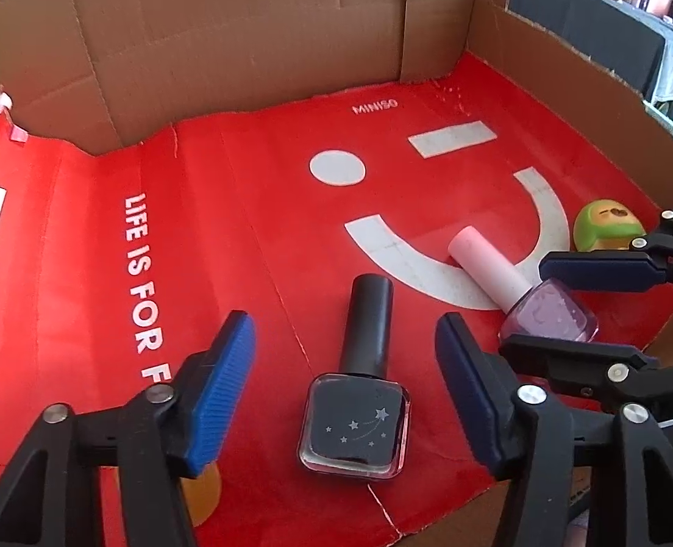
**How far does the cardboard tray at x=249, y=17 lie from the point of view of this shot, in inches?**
7.2

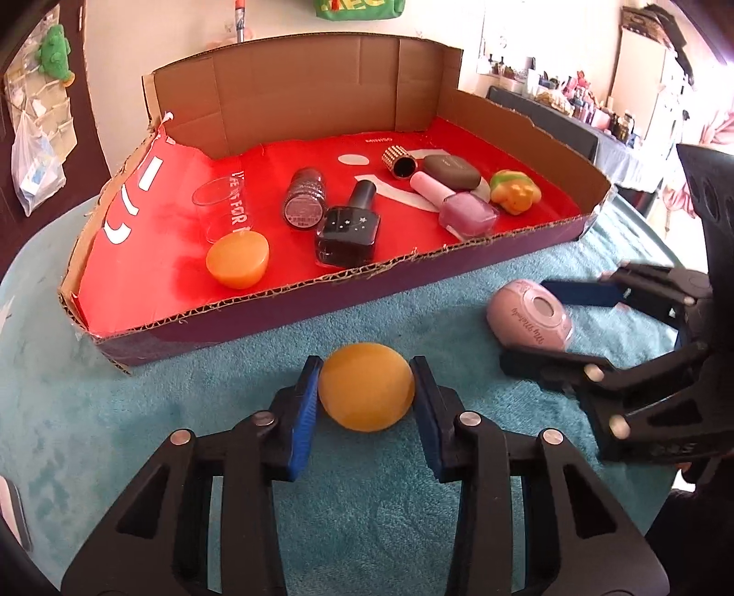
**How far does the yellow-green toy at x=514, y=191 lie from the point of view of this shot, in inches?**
7.6

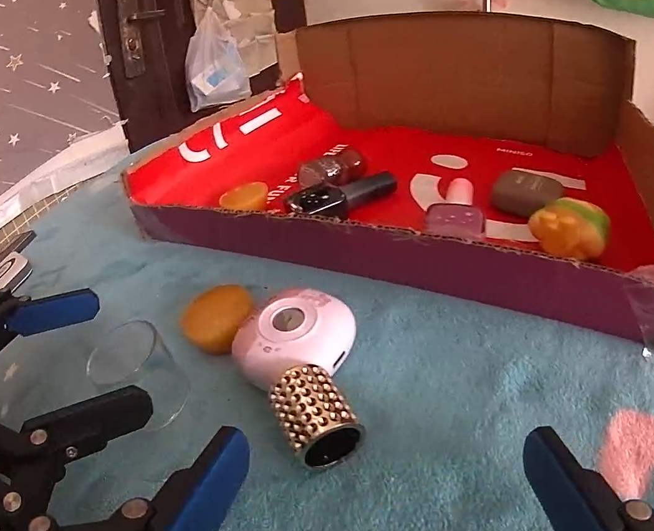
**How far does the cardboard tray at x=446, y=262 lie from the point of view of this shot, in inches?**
6.3

